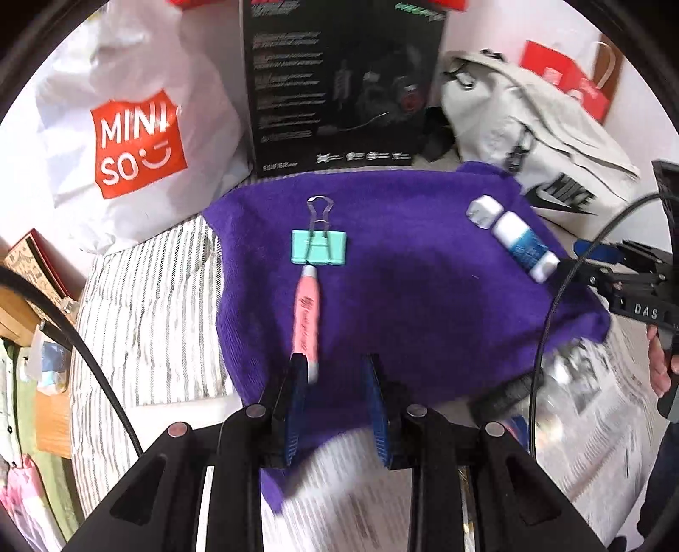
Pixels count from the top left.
farther from camera: the black headset box at (340,85) or the pink pen at (307,314)? Format: JSON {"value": "black headset box"}
If you measured straight from the striped bed cover at (140,306) to the black headset box at (340,85) with a ruler, what would you get, in centimeters? Format: JSON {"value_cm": 29.1}
distance camera point (309,466)
Measure in centimeters. Format: JSON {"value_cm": 13.7}
Is the purple towel at (403,272) or is point (485,429) the farther one from the camera? Format: JSON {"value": "purple towel at (403,272)"}
Is point (203,446) at a shallower depth than point (184,264)? Format: JSON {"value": true}
Work out how far the mint-green binder clip at (319,247) is from the camera's viewpoint. Measure in centimeters. Format: JSON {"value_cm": 20.6}
